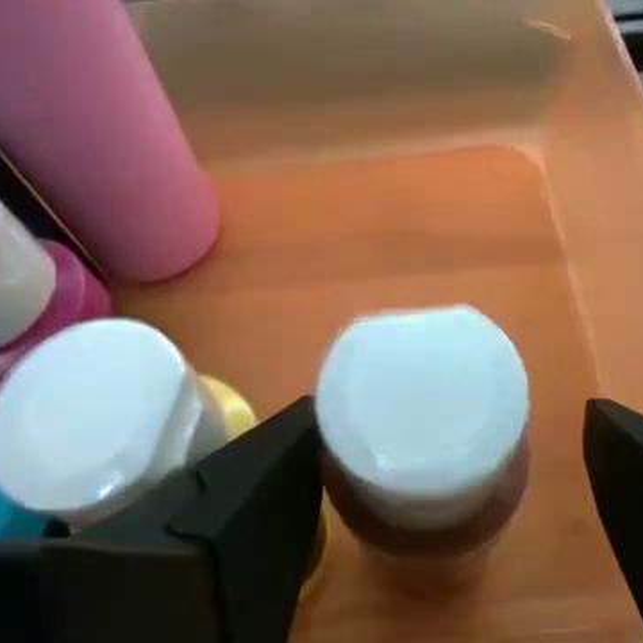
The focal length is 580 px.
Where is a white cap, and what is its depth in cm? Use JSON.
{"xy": [422, 402], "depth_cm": 7.3}
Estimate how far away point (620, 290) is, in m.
0.197
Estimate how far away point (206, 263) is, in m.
0.212
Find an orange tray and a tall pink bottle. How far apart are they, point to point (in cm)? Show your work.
Orange tray: at (611, 233), depth ~ 20.8 cm
Tall pink bottle: at (77, 124), depth ~ 15.3 cm
Gap across the image ~ 16.4 cm
Depth gap = 20.8 - 15.3 = 5.5 cm
Straight-line distance = sqrt(gap across the image**2 + depth gap**2) = sqrt(16.4**2 + 5.5**2) = 17.3 cm
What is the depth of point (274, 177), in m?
0.231
